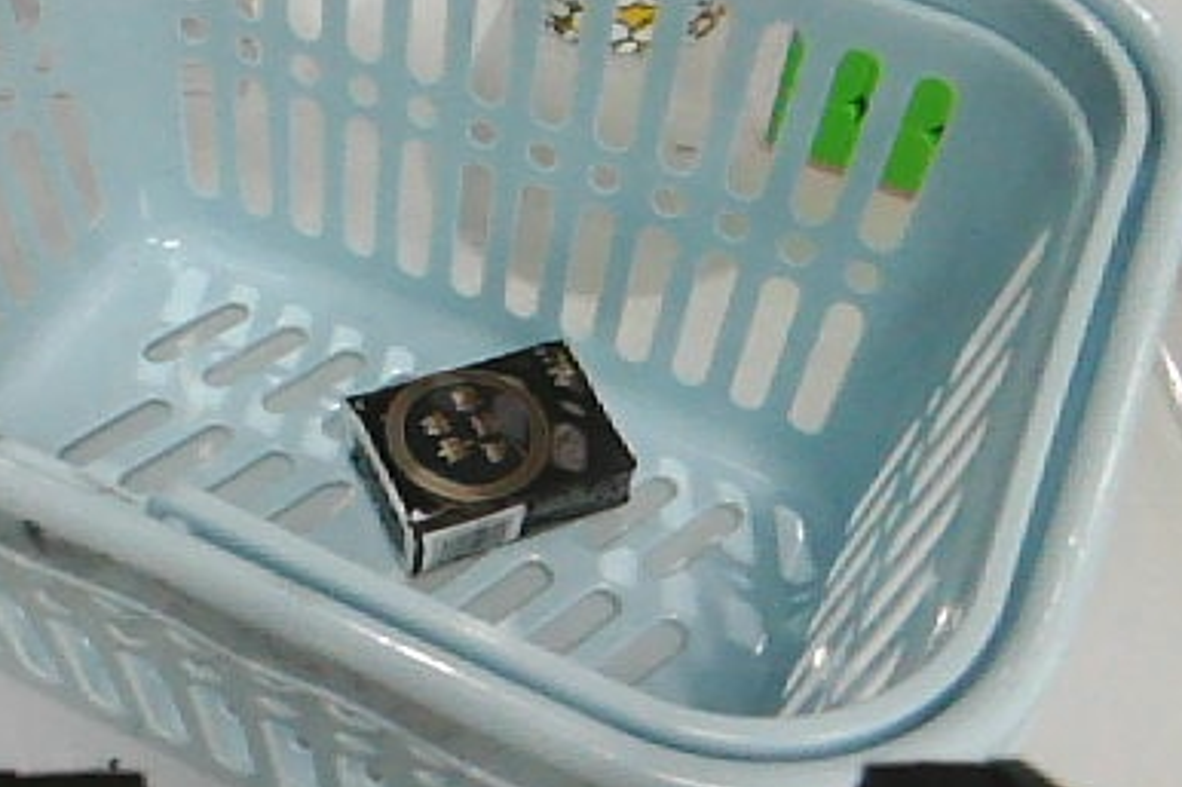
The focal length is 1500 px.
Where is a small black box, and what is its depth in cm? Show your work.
Pixel: (497, 448)
Opposite edges: (376, 487), (605, 411)
Size in pixels = sqrt((605 - 376)**2 + (487 - 411)**2) = 241 px
Physical size ~ 7.3 cm
Distance from the camera = focal length * physical size / size in pixels = 1500 * 7.3 / 241 = 45.4 cm
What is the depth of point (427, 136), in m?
0.436
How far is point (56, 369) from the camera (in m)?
0.478
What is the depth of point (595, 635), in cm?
43.6
